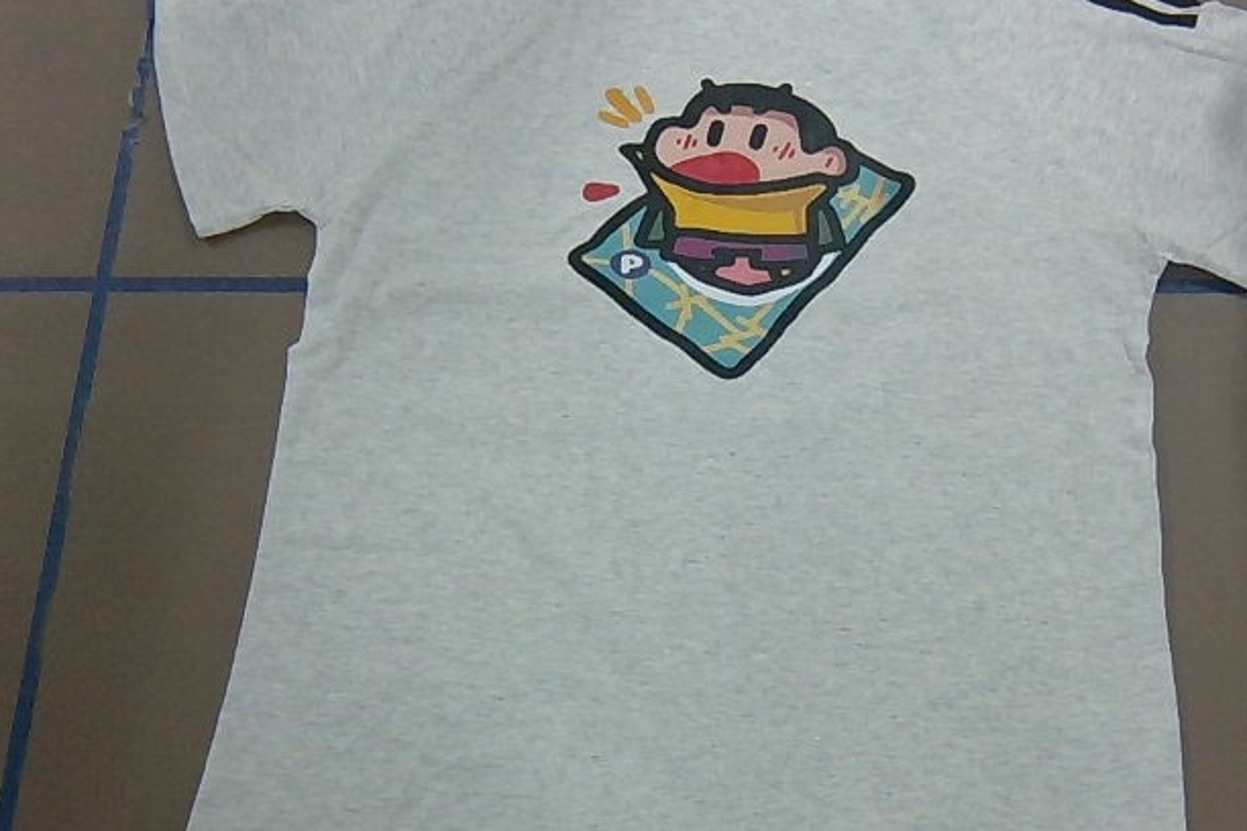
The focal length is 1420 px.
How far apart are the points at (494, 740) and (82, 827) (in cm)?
22.7
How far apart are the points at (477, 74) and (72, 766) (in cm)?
49.2
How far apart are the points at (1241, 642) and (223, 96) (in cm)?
72.8
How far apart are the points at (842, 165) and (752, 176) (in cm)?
5.9
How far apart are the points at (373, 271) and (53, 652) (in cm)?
28.9
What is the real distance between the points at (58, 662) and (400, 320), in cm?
27.8
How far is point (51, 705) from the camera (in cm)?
79.8
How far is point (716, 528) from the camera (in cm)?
83.9
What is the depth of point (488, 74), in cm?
94.5
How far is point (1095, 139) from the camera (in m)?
0.937
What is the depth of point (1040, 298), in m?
0.895
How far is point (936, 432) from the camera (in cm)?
85.5
